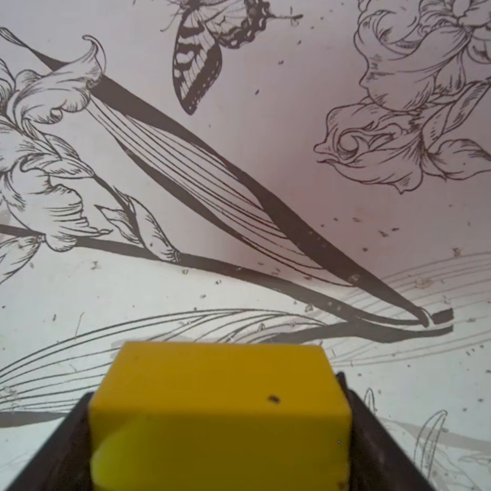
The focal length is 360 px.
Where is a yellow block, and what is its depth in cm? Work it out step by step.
Pixel: (221, 424)
Edge pixels: (89, 428), (349, 439)
Apparent span = sqrt((349 - 89)**2 + (439 - 428)**2) = 260 px
Physical span ~ 5.9 cm
Distance from the camera = focal length * physical span / apparent span = 360 * 5.9 / 260 = 8.2 cm
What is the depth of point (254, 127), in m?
0.168
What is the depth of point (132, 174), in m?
0.173
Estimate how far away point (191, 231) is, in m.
0.169
